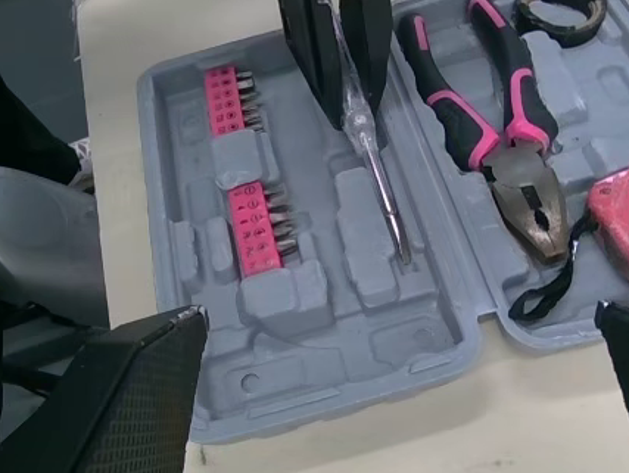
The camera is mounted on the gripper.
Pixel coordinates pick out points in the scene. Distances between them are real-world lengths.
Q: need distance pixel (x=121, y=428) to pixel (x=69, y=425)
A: 0.6 cm.
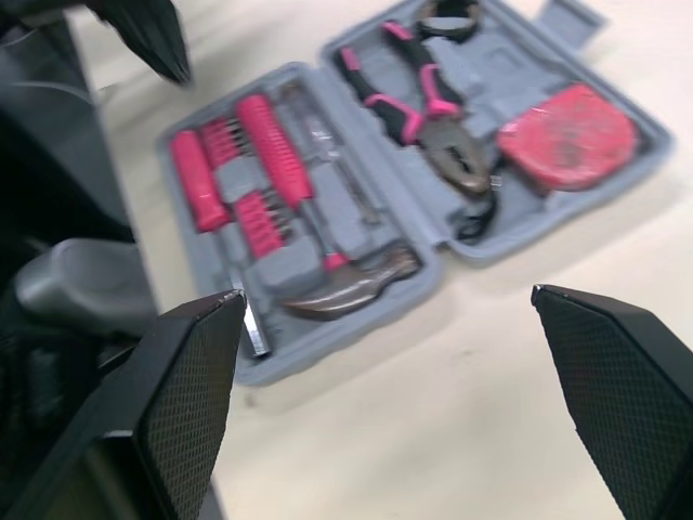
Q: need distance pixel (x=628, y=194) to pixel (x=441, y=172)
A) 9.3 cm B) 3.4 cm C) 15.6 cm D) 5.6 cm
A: A
